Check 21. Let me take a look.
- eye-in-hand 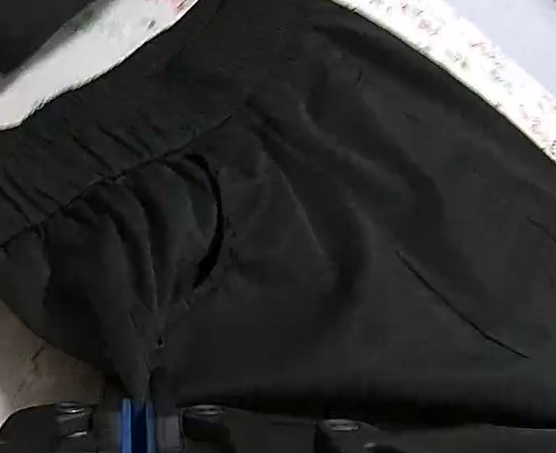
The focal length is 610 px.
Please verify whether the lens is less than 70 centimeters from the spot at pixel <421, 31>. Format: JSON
{"value": true}

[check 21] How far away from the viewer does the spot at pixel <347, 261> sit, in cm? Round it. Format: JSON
{"value_cm": 24}

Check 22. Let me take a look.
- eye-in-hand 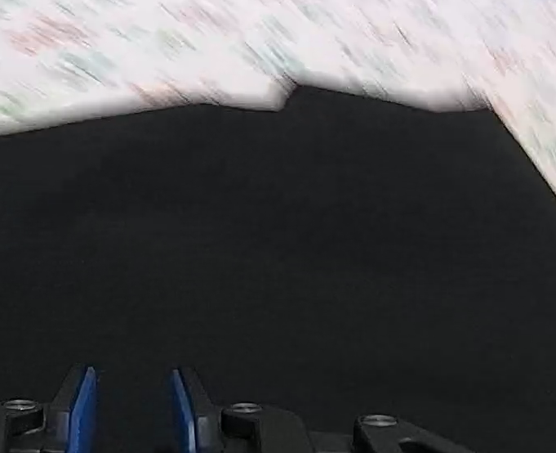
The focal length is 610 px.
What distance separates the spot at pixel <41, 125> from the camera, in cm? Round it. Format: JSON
{"value_cm": 27}

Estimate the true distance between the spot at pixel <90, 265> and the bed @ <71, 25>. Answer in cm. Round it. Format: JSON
{"value_cm": 21}

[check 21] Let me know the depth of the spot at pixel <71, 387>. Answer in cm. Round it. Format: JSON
{"value_cm": 17}

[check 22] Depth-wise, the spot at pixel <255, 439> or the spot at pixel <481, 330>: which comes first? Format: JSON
{"value": "spot at pixel <255, 439>"}

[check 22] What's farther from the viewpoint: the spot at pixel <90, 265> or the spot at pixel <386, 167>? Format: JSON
{"value": "spot at pixel <386, 167>"}

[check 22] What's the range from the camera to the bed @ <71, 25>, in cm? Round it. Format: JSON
{"value_cm": 36}

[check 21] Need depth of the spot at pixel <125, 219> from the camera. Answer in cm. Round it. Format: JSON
{"value_cm": 18}

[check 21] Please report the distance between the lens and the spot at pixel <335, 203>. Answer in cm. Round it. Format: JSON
{"value_cm": 27}

